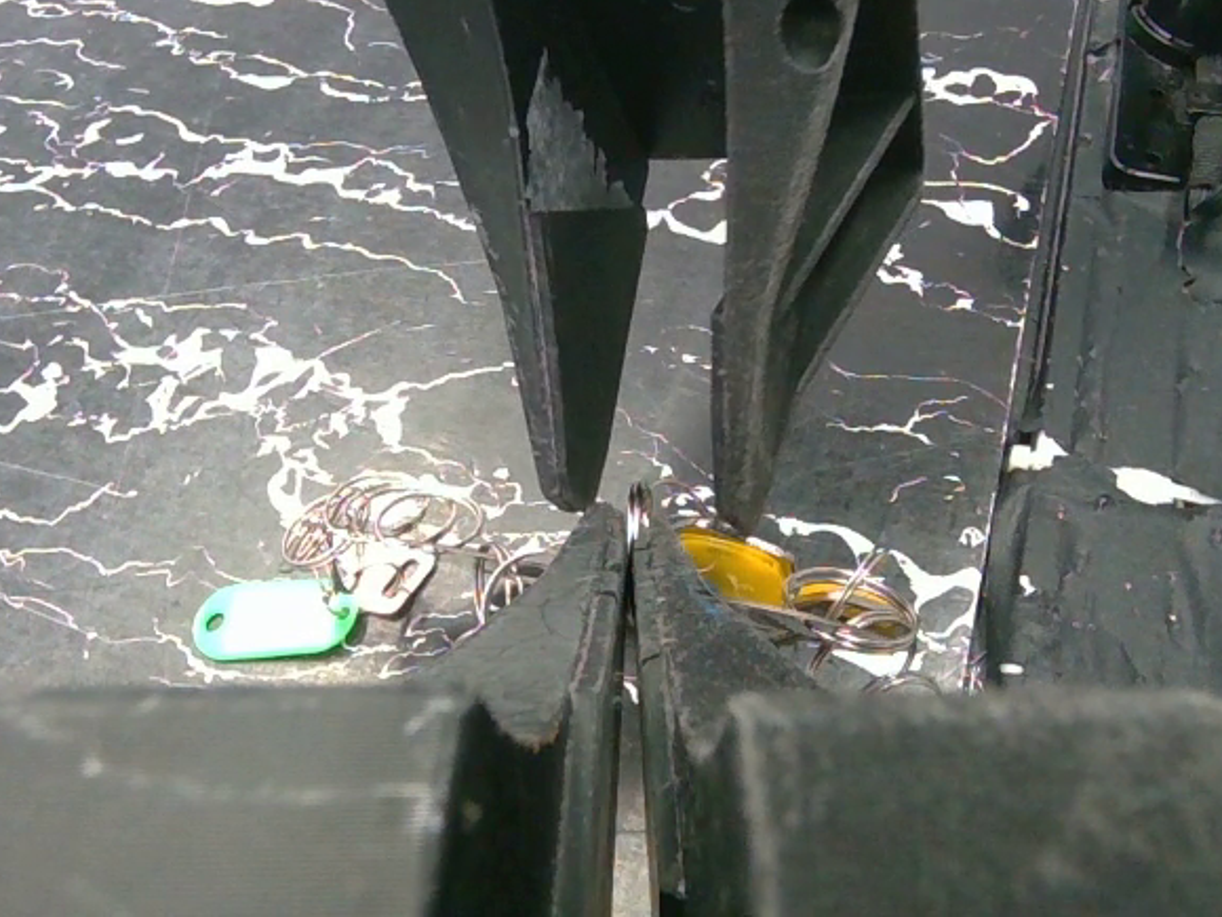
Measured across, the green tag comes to 2 centimetres.
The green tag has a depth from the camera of 26 centimetres.
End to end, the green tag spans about 5 centimetres.
